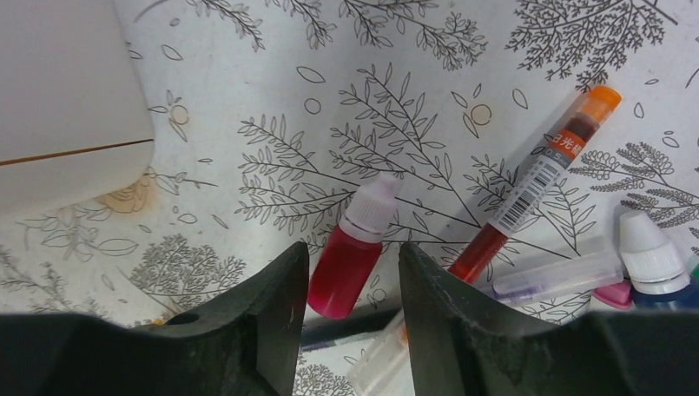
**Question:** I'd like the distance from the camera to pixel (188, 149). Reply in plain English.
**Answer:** It's 15.6 centimeters away.

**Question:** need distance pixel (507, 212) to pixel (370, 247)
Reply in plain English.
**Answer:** 5.3 centimeters

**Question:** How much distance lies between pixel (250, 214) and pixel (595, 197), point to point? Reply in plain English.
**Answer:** It comes to 13.5 centimeters.

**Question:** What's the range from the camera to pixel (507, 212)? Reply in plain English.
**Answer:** 13.8 centimeters.

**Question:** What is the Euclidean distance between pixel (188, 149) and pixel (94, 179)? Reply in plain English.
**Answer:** Estimated: 3.5 centimeters.

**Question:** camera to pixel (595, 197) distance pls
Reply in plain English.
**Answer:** Pixel (595, 197) sits about 13.6 centimeters away.

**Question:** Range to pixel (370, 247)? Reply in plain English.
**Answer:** About 13.7 centimeters.

